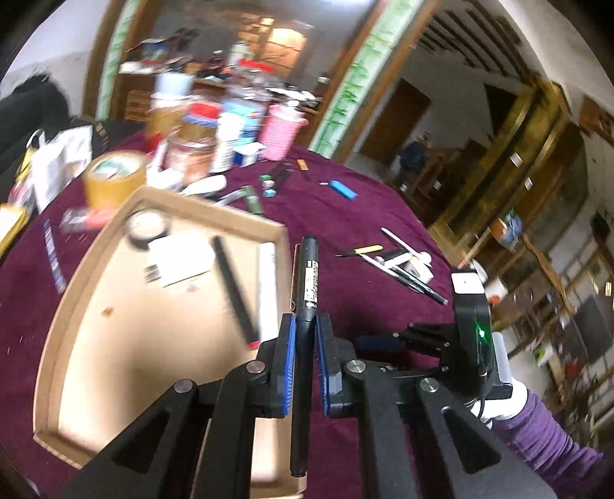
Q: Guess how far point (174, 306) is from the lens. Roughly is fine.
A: Measured from the camera, point (174, 306) is 20 cm away.
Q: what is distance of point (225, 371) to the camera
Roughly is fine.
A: Point (225, 371) lies at roughly 19 cm from the camera.
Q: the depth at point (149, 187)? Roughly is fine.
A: The distance between the lens and point (149, 187) is 24 cm.
